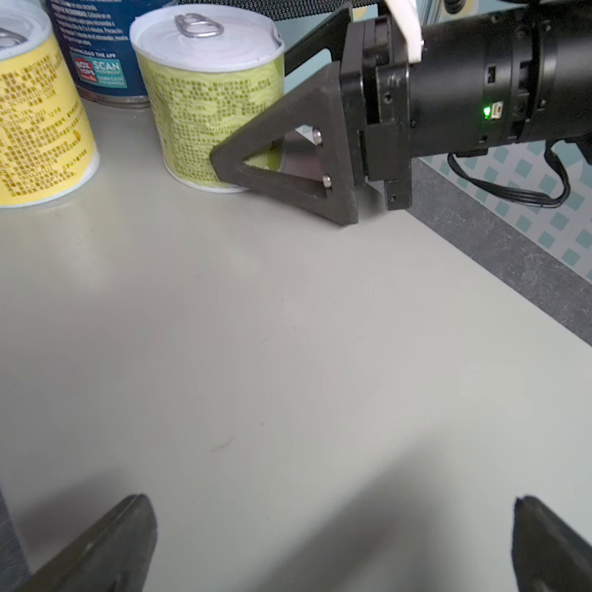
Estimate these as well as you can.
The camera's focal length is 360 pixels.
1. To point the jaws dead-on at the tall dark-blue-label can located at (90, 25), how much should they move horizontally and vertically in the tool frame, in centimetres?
Move the gripper 13.7 centimetres left and 13.3 centimetres up.
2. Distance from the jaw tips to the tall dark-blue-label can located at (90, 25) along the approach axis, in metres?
I'd say 0.200 metres.
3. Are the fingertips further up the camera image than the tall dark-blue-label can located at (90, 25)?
No.
